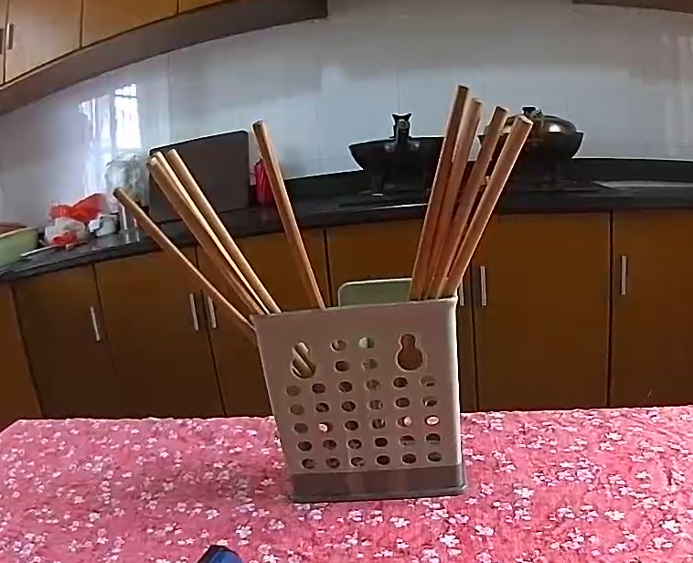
So how far away from us is the spot at pixel (218, 35) in this picture?
1. 604 cm
2. 198 cm
3. 346 cm
2
In this picture, how far from the camera is the spot at pixel (354, 378)?
1. 36 cm
2. 59 cm
3. 22 cm
4. 13 cm
1
Give me the range from the camera to the spot at pixel (475, 353).
1. 75 cm
2. 150 cm
2
